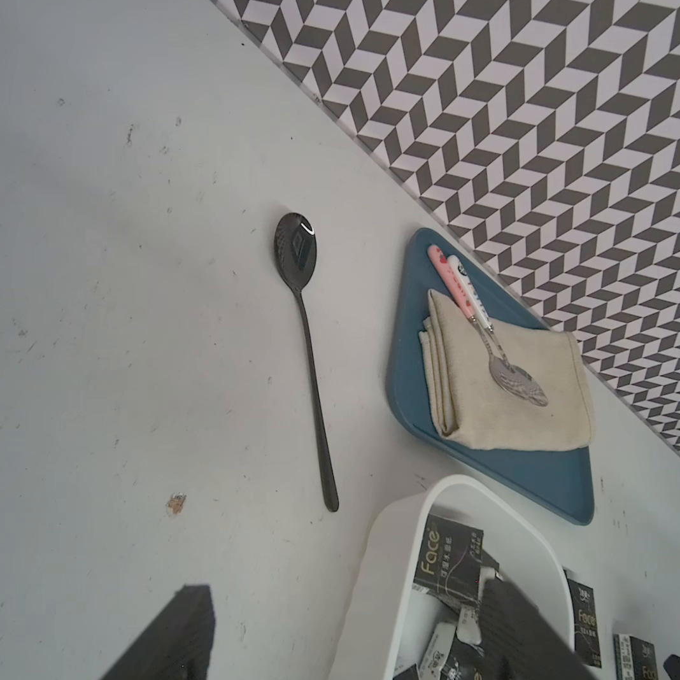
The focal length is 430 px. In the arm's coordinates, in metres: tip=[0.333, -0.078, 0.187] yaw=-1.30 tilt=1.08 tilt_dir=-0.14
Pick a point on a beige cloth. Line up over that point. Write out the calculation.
Beige cloth: at (479, 415)
Where the gripper would land: (119, 579)
Offset right in the picture ≈ 0.282 m
Offset up in the picture ≈ 0.125 m
Picture right, in the arm's axes = (cos(yaw), sin(yaw)) = (cos(-1.30), sin(-1.30)) = (0.267, -0.964)
Picture up, in the arm's axes = (-sin(yaw), cos(yaw)) = (0.964, 0.267)
Move = offset right × picture right + offset up × picture up = 0.282 × (0.267, -0.964) + 0.125 × (0.964, 0.267) = (0.196, -0.238) m
New position = tip + move = (0.333, -0.078) + (0.196, -0.238) = (0.529, -0.316) m
Distance to move = √(0.196² + (-0.238)²) = 0.308 m
Lined up before the move (within 0.02 m)? 0.308 ≥ 0.02, so no
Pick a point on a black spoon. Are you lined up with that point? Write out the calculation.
Black spoon: at (292, 237)
Where the gripper would land: (119, 579)
Offset right in the picture ≈ 0.081 m
Offset up in the picture ≈ 0.228 m
Picture right, in the arm's axes = (cos(yaw), sin(yaw)) = (cos(-1.30), sin(-1.30)) = (0.267, -0.964)
Picture up, in the arm's axes = (-sin(yaw), cos(yaw)) = (0.964, 0.267)
Move = offset right × picture right + offset up × picture up = 0.081 × (0.267, -0.964) + 0.228 × (0.964, 0.267) = (0.241, -0.017) m
New position = tip + move = (0.333, -0.078) + (0.241, -0.017) = (0.574, -0.095) m
Distance to move = √(0.241² + (-0.017)²) = 0.242 m
Lined up (within 0.02 m)? 0.242 ≥ 0.02, so no
